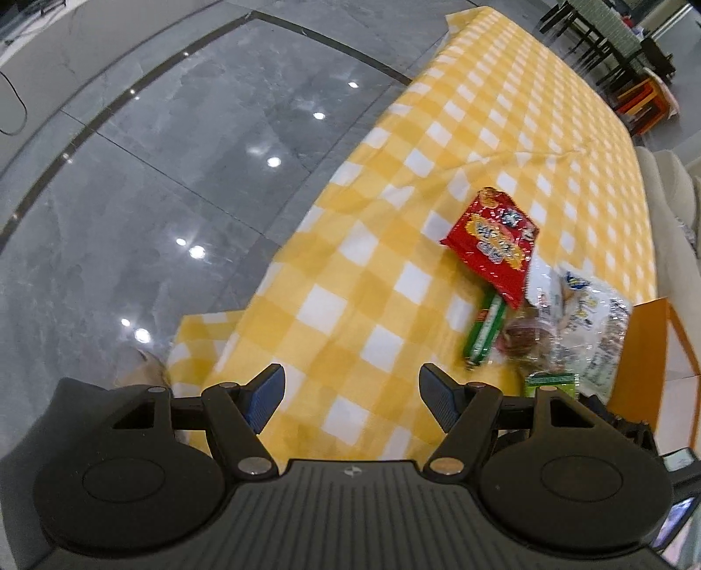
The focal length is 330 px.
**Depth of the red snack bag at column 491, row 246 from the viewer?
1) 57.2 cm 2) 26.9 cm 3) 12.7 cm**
2

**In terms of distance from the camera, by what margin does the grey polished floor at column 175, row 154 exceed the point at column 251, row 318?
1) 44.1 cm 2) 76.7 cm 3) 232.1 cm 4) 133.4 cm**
1

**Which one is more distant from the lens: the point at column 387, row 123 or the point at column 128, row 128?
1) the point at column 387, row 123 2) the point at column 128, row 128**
2

